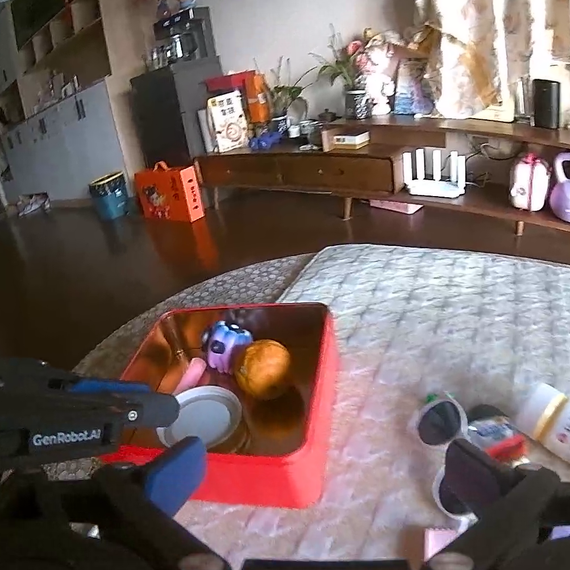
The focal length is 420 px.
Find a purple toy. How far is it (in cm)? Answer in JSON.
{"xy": [224, 337], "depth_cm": 38.6}
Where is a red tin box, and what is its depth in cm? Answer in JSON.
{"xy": [281, 463], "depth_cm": 26.4}
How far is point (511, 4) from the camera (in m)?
1.122
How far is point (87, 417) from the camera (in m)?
0.146
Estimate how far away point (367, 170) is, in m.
1.695
